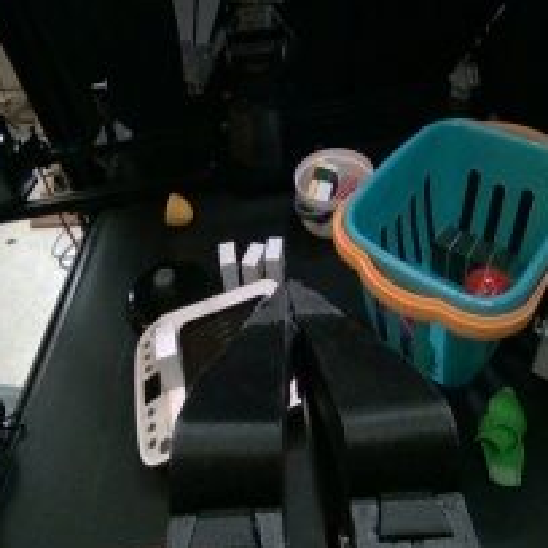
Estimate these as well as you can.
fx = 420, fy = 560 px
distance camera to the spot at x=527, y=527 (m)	0.335
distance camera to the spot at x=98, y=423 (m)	0.456
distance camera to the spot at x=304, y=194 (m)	0.576
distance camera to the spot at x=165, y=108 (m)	0.823
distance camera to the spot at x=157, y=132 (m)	0.827
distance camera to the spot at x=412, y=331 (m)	0.411
